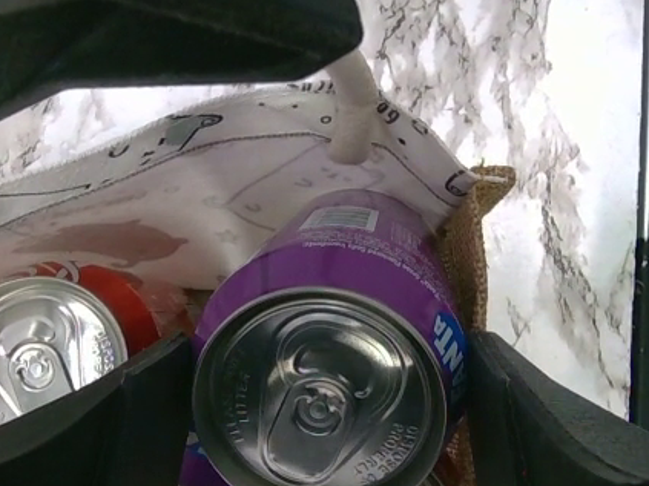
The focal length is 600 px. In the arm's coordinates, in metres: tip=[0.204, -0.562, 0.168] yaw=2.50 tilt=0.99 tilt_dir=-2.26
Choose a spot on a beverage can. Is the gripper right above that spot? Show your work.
Beverage can: pixel (324, 388)
Going straight down, the gripper lands at: (330, 346)
Error right in the image: about -0.002 m
Error up in the image: about -0.009 m
Image right, in the arm's axes = (cos(yaw), sin(yaw)) = (cos(2.50), sin(2.50)) = (-0.801, 0.598)
Image up, in the arm's axes = (-sin(yaw), cos(yaw)) = (-0.598, -0.801)
Move = error right * image right + error up * image up = -0.002 * (-0.801, 0.598) + (-0.009) * (-0.598, -0.801) = (0.007, 0.006) m
Target = tip + move = (0.204, -0.562) + (0.007, 0.006) = (0.211, -0.556) m
Distance to move = sqrt(0.007^2 + 0.006^2) = 0.009 m
Lined up (within 0.02 m)? 0.009 < 0.02, so yes
